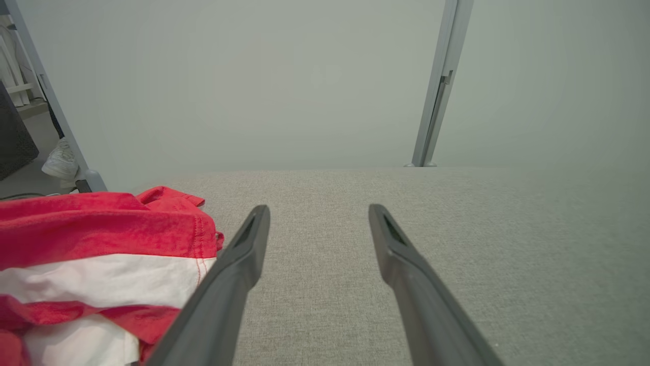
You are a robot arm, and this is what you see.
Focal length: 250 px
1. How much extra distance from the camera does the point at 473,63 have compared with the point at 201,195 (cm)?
The point at 473,63 sits 27.9 cm further back.
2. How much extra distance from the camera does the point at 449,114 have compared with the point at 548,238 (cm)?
The point at 449,114 sits 43.9 cm further back.
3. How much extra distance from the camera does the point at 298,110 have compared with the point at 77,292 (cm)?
The point at 298,110 sits 53.2 cm further back.
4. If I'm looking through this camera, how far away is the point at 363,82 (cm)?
Maybe 65.3 cm.
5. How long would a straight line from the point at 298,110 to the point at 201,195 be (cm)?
I'd say 39.9 cm.
